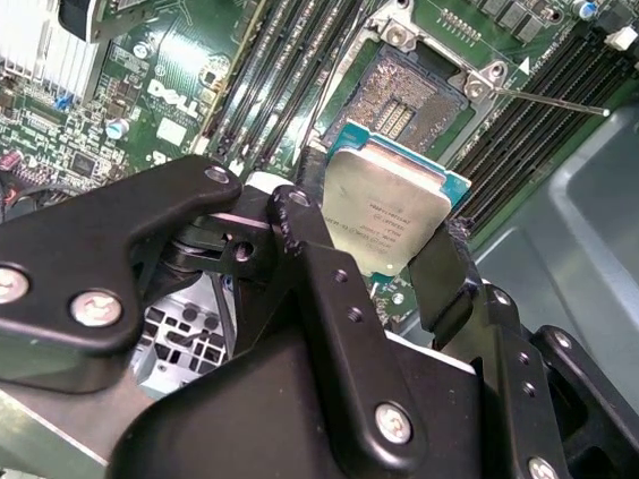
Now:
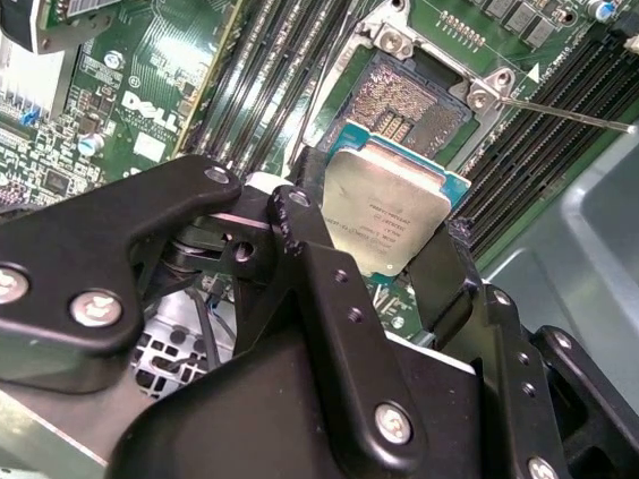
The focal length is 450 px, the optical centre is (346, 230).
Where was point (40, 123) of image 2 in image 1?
[70, 109]
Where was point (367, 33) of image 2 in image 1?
[375, 28]
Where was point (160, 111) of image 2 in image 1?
[182, 98]
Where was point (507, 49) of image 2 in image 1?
[500, 43]
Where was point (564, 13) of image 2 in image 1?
[552, 11]
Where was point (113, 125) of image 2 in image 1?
[139, 110]
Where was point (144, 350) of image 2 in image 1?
[159, 326]
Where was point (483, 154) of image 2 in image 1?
[478, 140]
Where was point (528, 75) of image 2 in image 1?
[519, 67]
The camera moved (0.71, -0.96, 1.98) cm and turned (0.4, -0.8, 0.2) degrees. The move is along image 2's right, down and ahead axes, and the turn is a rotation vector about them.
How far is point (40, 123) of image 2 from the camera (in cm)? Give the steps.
In image 1: (70, 109)
Lens distortion: small
With the camera's turn undone = (70, 109) rotated by (-0.4, 0.8, -0.2) degrees = (79, 114)
Disparity in x = 79 − 40 = 39 px
Pixels from centre = 79 − 346 = -267 px
Depth = (focal length × move right − pixels from centre × move ahead) / disparity = (450 × 0.71 − (-267) × 1.98) / 39 = (319.5 − (-528.66)) / 39 = 848.16 / 39 = 21.7 cm
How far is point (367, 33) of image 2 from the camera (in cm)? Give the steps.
In image 1: (375, 28)
Lens distortion: small
With the camera's turn undone = (375, 28) rotated by (-0.4, 0.8, -0.2) degrees = (381, 31)
Disparity in x = 381 − 367 = 14 px
Pixels from centre = 381 − 346 = 35 px
Depth = (focal length × move right − pixels from centre × move ahead) / disparity = (450 × 0.71 − 35 × 1.98) / 14 = (319.5 − 69.3) / 14 = 250.2 / 14 = 17.9 cm
